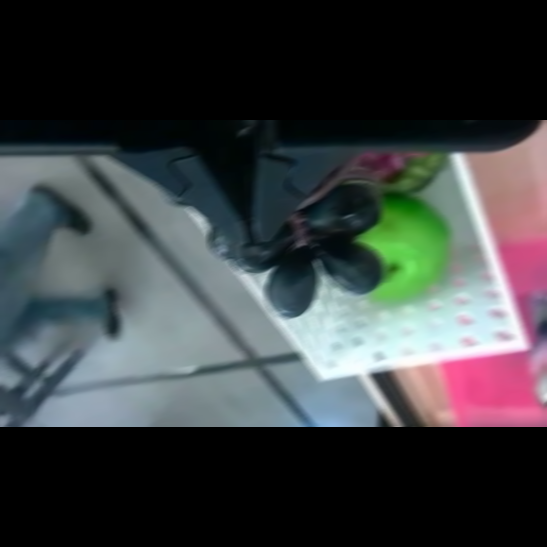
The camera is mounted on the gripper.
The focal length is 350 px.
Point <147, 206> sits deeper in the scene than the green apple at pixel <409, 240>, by 1.27 m.
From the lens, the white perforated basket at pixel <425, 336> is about 0.24 m away.
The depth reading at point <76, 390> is 3.09 m.
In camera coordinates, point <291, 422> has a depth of 2.34 m.
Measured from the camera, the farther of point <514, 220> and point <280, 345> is point <280, 345>.
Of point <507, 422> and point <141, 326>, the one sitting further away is point <141, 326>.
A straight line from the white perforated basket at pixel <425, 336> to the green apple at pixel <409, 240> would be 0.07 m long.
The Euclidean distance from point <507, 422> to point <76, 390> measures 3.49 m.
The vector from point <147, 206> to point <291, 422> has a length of 1.70 m.
